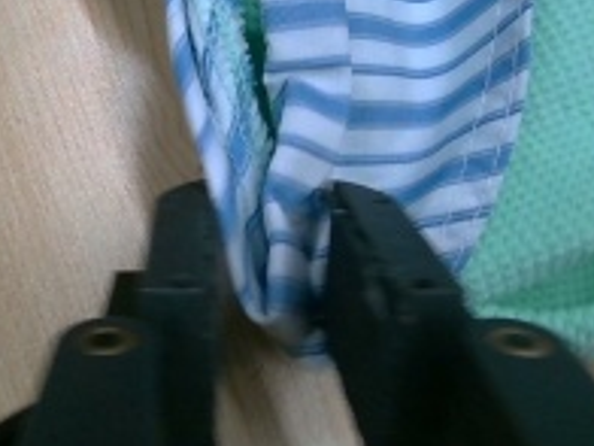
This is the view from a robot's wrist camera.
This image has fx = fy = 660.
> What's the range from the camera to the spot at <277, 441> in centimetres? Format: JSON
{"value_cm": 11.6}
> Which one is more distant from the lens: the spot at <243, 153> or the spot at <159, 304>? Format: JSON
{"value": "spot at <243, 153>"}
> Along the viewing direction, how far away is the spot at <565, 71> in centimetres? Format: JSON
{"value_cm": 14.6}
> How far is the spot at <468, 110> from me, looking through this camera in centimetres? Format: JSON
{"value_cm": 11.5}
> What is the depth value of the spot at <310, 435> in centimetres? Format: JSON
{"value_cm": 11.8}
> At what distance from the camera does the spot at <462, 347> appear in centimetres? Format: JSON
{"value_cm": 7.2}
